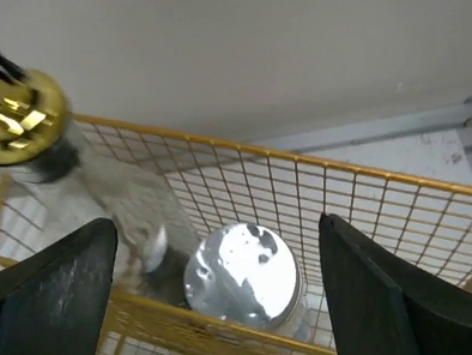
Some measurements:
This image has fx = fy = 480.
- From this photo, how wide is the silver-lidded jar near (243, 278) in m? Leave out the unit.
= 0.060
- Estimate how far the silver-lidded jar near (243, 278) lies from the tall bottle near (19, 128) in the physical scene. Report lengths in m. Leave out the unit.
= 0.133
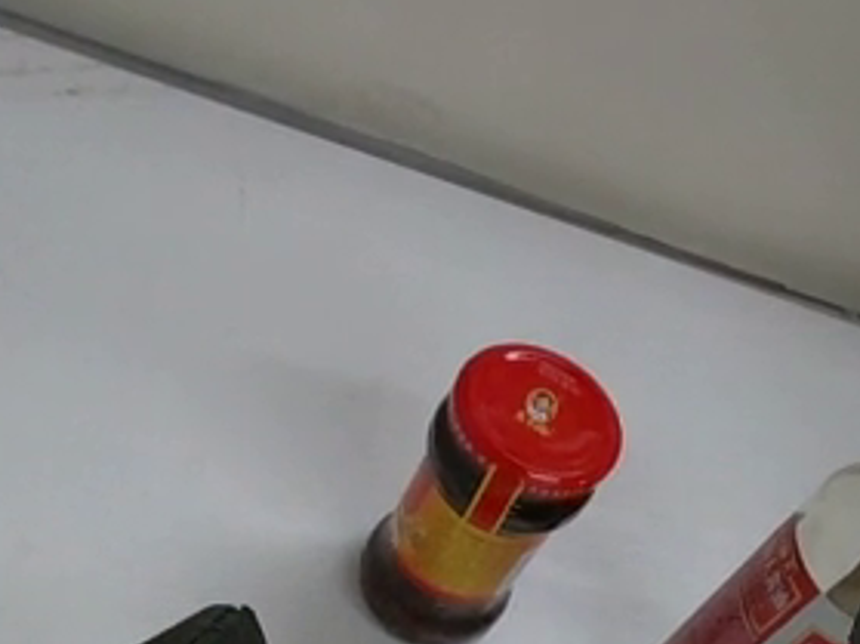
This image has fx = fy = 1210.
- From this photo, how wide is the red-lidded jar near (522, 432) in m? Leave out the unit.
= 0.053
